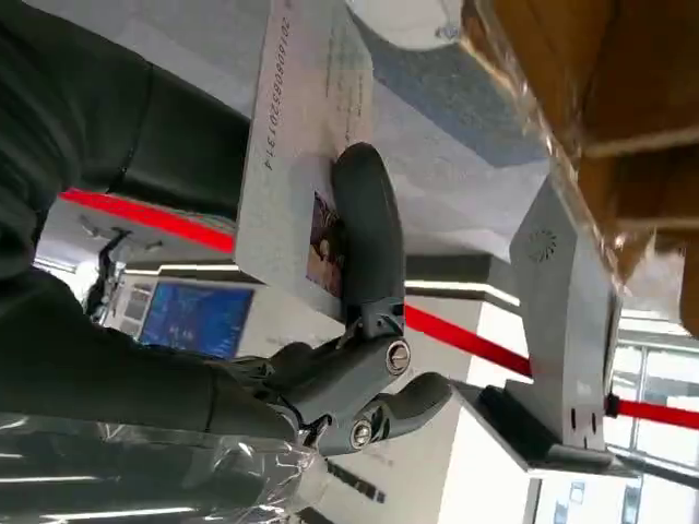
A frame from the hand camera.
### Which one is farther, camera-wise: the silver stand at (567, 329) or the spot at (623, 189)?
silver stand at (567, 329)

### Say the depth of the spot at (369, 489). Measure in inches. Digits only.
135.1

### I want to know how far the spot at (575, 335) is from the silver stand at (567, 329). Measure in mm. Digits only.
39

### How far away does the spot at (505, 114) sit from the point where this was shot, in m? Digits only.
1.650

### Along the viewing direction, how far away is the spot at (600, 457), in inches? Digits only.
44.2

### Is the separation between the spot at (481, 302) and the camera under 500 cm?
yes

